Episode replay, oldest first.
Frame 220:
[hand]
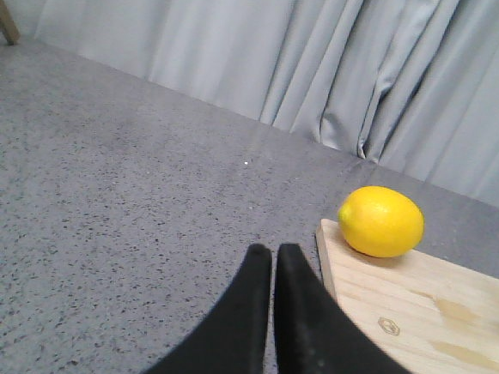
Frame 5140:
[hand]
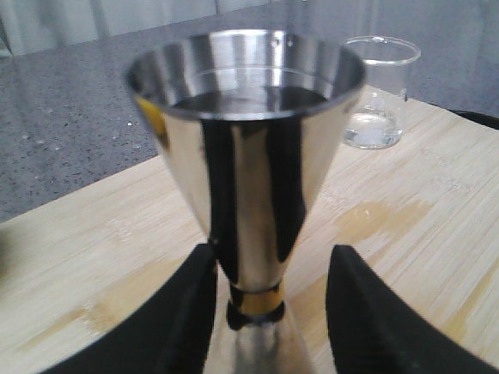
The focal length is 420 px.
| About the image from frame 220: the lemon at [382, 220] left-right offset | 9 cm to the right |
